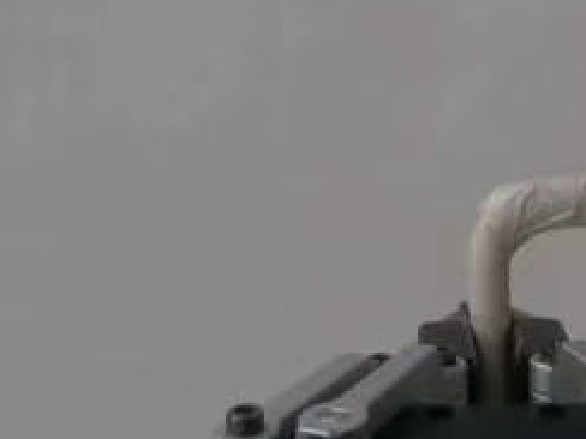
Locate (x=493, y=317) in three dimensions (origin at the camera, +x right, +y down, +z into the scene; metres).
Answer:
(0.053, 0.026, 0.207)

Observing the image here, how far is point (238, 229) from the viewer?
0.482m

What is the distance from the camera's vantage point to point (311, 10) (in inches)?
17.83

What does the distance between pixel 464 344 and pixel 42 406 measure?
368mm

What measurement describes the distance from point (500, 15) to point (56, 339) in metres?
0.324

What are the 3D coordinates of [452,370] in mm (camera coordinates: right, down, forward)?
(41, 38, 200)

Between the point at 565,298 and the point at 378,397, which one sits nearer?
the point at 378,397

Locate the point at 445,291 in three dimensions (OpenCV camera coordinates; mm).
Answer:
(93, 44, 478)

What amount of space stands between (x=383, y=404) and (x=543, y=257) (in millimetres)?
334

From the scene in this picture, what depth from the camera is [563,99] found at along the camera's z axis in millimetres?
448

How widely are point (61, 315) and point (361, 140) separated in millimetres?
204

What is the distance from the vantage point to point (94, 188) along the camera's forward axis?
1.594 feet

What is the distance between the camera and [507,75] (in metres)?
0.449

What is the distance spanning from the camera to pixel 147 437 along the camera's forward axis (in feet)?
1.678

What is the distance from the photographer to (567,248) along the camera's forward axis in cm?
47.3

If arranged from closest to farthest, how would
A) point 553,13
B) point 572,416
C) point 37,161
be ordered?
point 572,416 → point 553,13 → point 37,161

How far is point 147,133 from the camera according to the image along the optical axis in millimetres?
476

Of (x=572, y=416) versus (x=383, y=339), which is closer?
(x=572, y=416)

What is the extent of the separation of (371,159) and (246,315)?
0.119m

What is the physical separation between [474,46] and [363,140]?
3.36 inches

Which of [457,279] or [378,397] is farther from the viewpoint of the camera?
[457,279]

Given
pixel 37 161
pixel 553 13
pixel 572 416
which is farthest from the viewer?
pixel 37 161

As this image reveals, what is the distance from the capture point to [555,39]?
1.450 ft
